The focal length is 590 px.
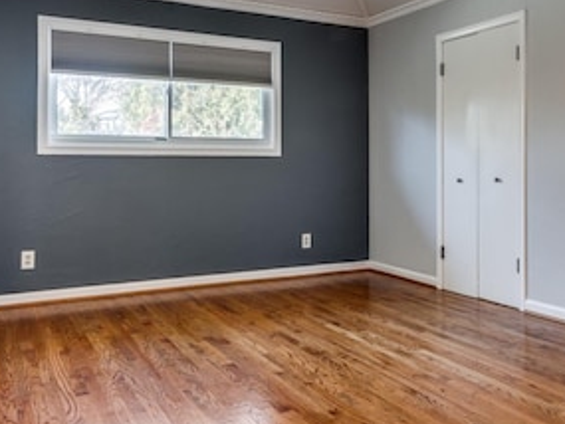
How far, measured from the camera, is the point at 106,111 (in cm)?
458

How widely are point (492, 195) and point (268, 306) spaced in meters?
1.78

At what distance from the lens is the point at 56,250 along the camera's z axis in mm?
4485

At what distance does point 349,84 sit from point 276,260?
1743 millimetres

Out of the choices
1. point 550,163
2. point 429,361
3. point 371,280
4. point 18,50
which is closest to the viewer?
point 429,361

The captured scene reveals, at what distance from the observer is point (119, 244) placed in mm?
4651

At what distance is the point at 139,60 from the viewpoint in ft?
15.1

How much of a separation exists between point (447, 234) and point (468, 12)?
1720 mm

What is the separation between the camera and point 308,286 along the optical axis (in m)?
4.87

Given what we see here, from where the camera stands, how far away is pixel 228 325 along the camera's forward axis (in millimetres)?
3776

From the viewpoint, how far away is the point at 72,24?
4400 mm

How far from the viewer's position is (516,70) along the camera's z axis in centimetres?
380

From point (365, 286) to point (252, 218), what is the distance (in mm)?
1099

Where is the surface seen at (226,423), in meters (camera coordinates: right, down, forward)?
(-0.20, 0.81, 2.39)

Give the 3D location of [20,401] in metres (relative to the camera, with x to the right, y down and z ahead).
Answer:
(-1.08, 0.78, 2.71)

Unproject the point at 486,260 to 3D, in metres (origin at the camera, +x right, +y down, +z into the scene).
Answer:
(1.49, 0.35, 4.17)

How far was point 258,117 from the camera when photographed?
16.7 ft

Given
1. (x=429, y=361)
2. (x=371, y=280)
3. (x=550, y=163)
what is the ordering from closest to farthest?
1. (x=429, y=361)
2. (x=550, y=163)
3. (x=371, y=280)

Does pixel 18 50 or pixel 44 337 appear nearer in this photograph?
pixel 44 337

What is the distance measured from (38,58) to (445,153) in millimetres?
3069

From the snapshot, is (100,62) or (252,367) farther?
(100,62)

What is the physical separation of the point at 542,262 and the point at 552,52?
1359 millimetres

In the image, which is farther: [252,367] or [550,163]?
[550,163]
